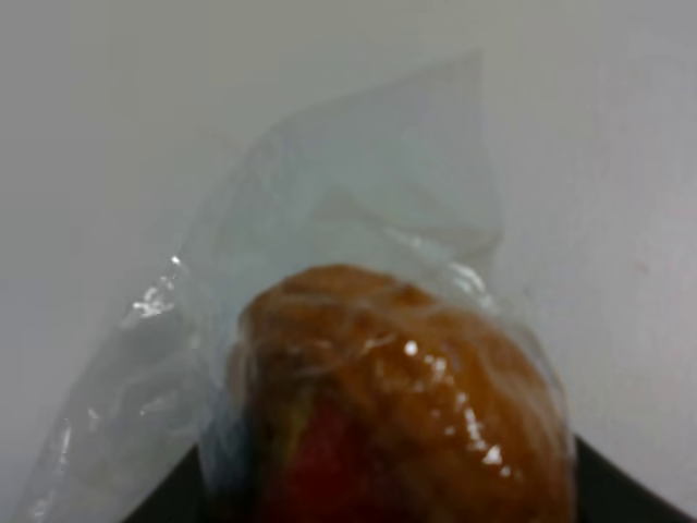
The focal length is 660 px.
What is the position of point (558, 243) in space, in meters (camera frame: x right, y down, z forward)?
(0.051, -0.003, 0.160)

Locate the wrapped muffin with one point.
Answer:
(404, 403)

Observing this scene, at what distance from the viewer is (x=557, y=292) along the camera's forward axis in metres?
0.156

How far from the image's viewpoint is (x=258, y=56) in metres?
0.180

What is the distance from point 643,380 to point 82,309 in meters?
0.131

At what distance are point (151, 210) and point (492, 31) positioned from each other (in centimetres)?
10.1

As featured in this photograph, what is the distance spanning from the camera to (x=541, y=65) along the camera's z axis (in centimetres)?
17.4

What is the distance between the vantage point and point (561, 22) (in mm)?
178

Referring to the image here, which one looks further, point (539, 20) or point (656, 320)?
point (539, 20)

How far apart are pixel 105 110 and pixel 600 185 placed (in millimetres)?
129

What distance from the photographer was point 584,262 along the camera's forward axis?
158mm

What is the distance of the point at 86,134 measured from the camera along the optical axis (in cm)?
17.6

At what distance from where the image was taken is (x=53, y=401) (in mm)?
155

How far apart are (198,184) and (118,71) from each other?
0.041 meters

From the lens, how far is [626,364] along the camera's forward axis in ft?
0.492

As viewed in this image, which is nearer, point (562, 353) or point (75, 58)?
point (562, 353)

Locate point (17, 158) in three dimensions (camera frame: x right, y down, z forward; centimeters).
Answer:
(-8.6, -2.6, 17.5)
